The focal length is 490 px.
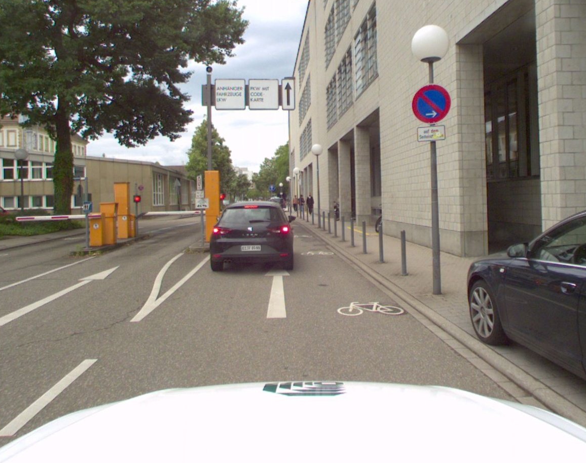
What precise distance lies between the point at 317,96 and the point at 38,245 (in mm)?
26771

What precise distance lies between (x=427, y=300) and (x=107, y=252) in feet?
35.4

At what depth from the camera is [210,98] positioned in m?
16.5

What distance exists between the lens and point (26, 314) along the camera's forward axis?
667 centimetres

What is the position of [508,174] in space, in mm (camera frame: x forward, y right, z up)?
(14890, 6575, 1749)

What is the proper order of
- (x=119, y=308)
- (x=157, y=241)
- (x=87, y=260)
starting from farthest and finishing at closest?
1. (x=157, y=241)
2. (x=87, y=260)
3. (x=119, y=308)

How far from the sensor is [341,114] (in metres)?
28.4

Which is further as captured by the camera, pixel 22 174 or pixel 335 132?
pixel 22 174

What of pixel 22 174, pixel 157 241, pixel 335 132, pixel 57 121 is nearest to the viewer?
pixel 157 241

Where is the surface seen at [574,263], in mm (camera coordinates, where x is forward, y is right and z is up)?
(3560, 2028, -223)

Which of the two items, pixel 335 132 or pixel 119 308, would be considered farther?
pixel 335 132

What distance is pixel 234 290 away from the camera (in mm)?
8104

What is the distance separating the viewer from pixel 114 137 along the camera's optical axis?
31.7 meters

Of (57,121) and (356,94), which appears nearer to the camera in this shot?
(356,94)

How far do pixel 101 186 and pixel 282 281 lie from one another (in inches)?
1504

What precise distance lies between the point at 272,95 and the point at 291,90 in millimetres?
677

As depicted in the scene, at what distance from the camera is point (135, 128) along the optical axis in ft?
102

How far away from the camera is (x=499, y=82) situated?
14.4m

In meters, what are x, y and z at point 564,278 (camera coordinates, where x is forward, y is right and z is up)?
(3.58, 1.97, -0.33)

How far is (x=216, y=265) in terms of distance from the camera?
10124 mm

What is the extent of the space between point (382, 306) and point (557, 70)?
4.36 metres

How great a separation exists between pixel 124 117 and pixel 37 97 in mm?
8791

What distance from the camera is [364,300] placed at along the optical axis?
731 centimetres
